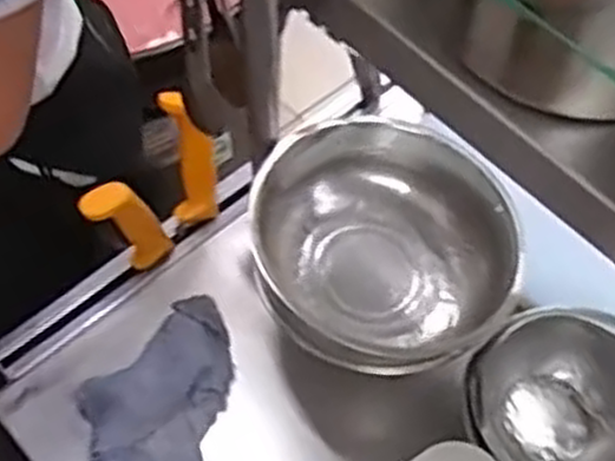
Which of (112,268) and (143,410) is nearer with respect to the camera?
(143,410)

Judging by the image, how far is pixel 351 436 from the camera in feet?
2.895

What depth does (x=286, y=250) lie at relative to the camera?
0.753 metres

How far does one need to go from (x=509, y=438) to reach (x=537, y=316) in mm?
106

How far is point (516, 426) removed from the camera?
740 mm

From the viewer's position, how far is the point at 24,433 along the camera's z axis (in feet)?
2.522

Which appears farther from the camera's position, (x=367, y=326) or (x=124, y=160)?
(x=124, y=160)

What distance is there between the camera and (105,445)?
2.398 feet

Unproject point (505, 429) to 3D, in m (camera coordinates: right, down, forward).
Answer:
(0.165, 0.166, 0.738)

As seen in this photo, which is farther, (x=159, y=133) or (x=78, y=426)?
(x=159, y=133)

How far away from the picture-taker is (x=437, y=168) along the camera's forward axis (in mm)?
782

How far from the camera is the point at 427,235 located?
793mm

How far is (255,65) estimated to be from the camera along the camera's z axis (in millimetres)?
647

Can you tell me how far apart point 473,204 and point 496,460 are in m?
0.225

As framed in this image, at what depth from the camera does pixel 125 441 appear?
0.733m

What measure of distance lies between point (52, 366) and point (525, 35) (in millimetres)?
535

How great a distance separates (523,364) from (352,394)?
0.200m

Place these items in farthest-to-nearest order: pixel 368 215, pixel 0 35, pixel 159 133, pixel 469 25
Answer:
pixel 159 133 → pixel 368 215 → pixel 0 35 → pixel 469 25

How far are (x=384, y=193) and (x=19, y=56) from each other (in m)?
0.340

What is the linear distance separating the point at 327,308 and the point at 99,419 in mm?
205

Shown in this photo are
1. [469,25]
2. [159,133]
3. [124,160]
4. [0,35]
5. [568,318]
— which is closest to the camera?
[469,25]

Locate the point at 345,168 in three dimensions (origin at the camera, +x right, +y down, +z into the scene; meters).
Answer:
(0.034, -0.055, 0.792)

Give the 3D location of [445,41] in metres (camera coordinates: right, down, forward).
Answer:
(0.071, -0.097, 0.458)
